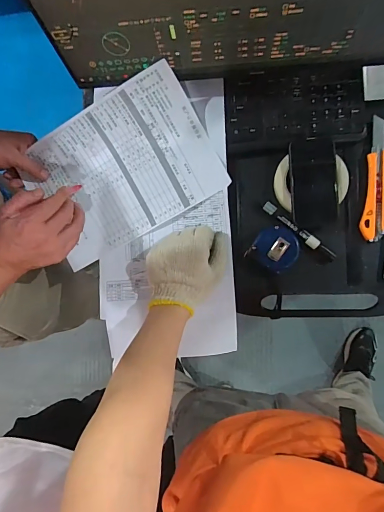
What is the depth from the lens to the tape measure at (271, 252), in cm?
52.7
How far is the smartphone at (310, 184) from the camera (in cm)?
52.2
